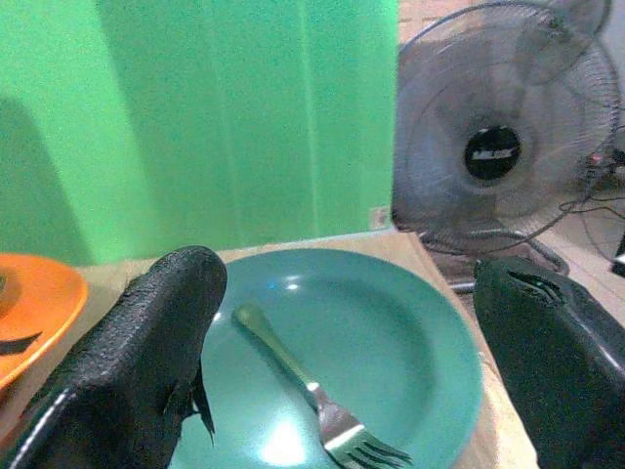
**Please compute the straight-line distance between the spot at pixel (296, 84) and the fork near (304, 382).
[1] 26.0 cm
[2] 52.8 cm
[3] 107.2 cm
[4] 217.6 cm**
[1]

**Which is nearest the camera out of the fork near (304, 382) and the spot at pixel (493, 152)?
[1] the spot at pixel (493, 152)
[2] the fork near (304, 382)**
[2]

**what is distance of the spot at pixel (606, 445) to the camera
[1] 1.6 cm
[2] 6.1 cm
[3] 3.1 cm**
[2]

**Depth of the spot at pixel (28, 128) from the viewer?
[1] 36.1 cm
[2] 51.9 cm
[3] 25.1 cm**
[1]

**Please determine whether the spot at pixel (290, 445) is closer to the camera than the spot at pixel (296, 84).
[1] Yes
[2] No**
[1]

